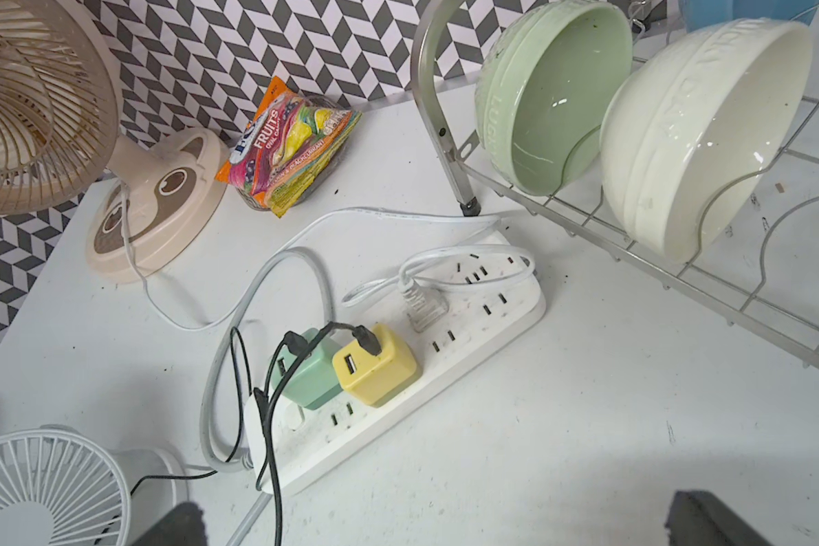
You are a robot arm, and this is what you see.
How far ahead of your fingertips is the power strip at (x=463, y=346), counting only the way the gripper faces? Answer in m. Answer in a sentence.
Along the gripper's pointing direction, the power strip at (x=463, y=346) lies ahead of the fingertips by 0.188 m.
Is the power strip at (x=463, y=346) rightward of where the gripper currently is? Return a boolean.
True
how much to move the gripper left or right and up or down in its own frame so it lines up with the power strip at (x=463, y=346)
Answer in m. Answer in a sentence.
To line the gripper up with the power strip at (x=463, y=346) in its own frame, it should move 0.046 m to the right and 0.112 m down.
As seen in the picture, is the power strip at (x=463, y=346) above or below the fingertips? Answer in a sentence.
In the picture, the power strip at (x=463, y=346) is above the fingertips.
